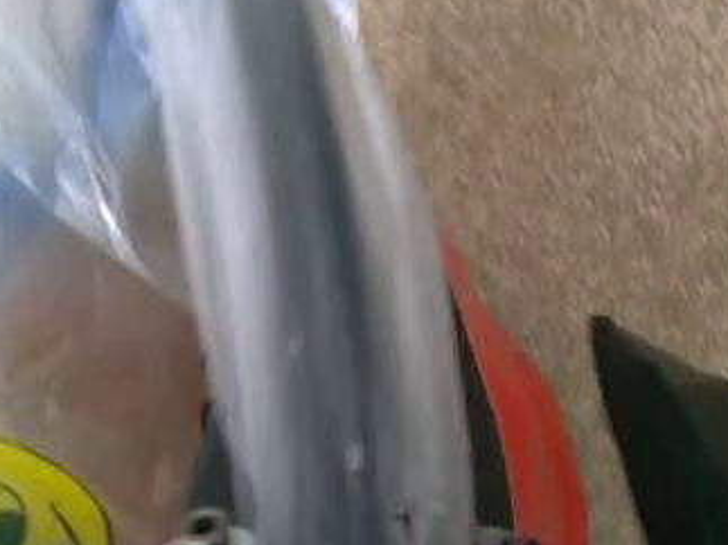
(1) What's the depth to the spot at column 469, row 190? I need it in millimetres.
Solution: Somewhere near 348 mm.
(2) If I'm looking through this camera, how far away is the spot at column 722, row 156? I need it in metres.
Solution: Depth: 0.289 m.
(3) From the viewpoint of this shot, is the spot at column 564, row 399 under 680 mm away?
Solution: Yes
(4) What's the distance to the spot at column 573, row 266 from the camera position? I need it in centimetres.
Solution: That's 31.4 cm.
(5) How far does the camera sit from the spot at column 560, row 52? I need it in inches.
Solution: About 13.2 in.
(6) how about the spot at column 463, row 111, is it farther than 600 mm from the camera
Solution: No
